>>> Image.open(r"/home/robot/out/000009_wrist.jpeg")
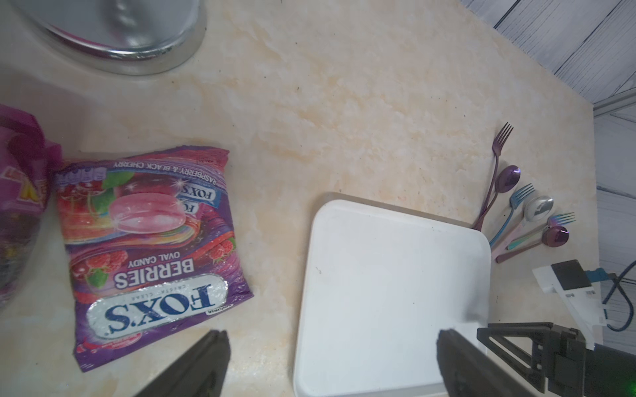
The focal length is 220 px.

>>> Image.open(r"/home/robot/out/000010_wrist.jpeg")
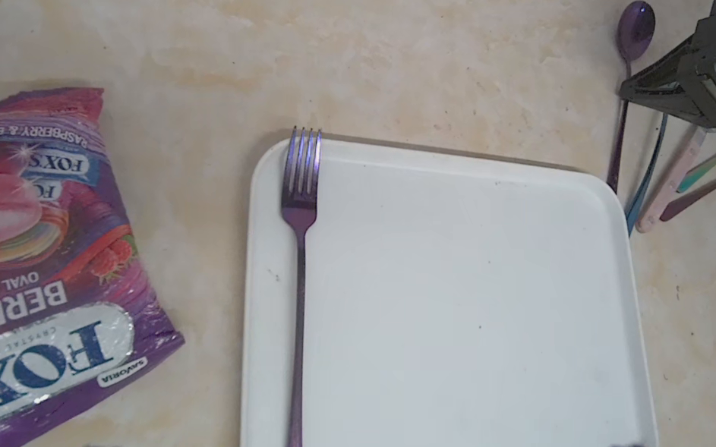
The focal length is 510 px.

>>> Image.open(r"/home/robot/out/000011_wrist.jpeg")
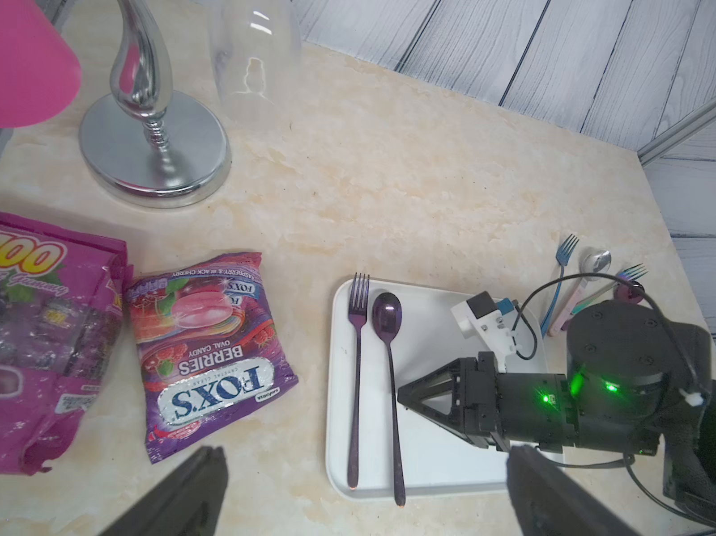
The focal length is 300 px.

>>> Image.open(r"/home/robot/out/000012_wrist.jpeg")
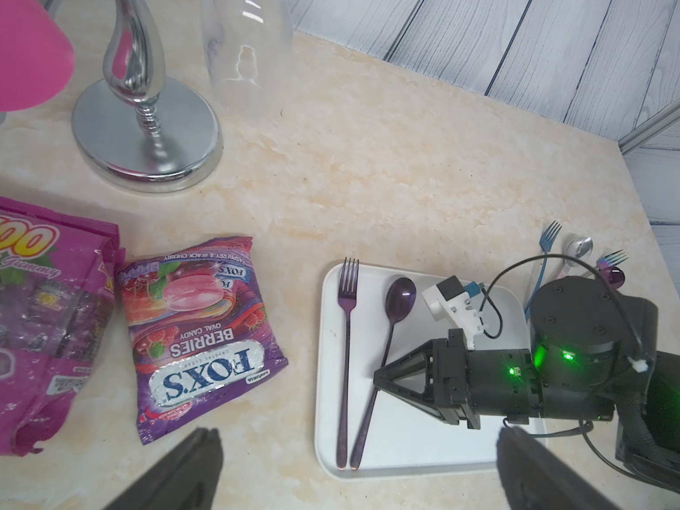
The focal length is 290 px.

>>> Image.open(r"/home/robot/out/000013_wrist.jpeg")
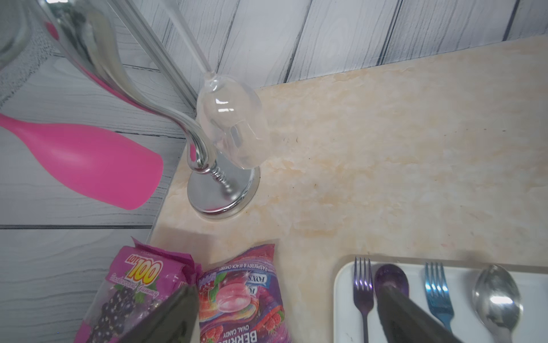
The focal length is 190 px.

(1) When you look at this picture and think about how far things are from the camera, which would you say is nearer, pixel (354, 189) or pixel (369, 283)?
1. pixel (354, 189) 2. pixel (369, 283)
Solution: 2
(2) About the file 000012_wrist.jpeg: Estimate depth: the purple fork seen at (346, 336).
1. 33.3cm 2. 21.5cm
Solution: 1
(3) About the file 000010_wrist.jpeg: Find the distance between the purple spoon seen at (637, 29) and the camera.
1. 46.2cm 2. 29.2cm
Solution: 1
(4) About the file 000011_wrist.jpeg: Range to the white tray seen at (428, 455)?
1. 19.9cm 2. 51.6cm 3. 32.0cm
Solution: 3
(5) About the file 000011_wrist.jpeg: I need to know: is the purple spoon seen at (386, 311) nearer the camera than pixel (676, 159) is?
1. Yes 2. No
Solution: 1
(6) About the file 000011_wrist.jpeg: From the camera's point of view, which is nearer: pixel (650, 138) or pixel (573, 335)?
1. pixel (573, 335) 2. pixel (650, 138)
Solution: 1
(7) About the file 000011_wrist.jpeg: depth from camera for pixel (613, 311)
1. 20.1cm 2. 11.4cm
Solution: 1
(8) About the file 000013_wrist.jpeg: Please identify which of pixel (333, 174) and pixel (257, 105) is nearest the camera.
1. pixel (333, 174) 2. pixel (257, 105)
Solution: 2
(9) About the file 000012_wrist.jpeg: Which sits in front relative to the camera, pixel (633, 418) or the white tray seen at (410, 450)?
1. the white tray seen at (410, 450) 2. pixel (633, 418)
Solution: 2
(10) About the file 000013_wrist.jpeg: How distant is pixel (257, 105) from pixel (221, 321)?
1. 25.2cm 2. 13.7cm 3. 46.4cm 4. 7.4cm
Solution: 1
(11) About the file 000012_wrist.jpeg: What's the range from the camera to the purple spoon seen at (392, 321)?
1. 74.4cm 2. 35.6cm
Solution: 2
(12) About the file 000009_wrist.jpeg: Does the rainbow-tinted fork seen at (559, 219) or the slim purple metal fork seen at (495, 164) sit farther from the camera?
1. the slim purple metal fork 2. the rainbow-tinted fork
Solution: 2
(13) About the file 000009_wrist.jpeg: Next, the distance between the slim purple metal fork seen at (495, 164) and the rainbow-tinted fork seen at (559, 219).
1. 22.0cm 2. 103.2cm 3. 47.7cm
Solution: 1
